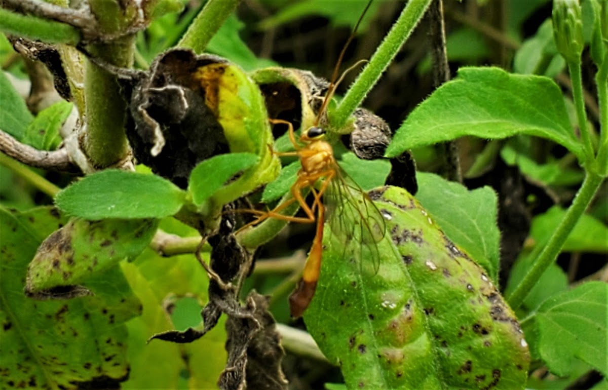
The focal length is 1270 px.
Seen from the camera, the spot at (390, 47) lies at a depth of 14 cm.
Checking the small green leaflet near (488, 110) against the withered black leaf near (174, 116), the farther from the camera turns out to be the small green leaflet.
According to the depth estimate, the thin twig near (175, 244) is 18 cm from the camera.
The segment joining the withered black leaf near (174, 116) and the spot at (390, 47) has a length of 3 cm.
